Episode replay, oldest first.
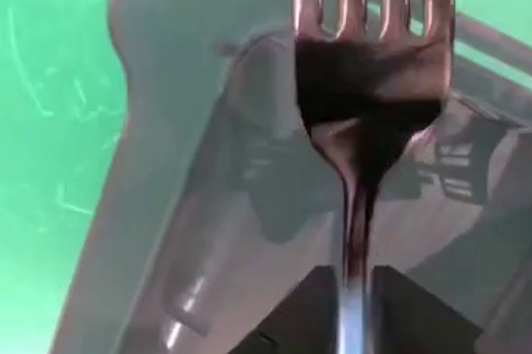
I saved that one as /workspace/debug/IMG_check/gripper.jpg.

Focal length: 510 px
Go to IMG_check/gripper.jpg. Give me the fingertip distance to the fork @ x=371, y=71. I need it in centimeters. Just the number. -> 4.6
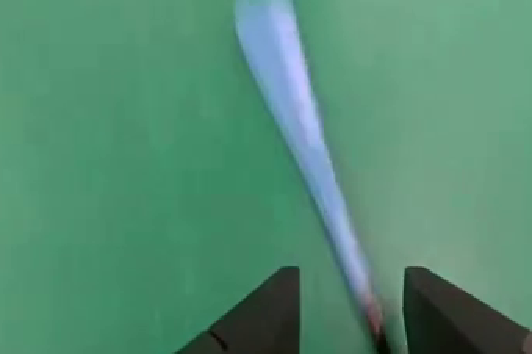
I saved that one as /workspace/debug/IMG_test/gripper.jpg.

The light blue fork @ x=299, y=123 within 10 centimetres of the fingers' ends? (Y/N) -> Y
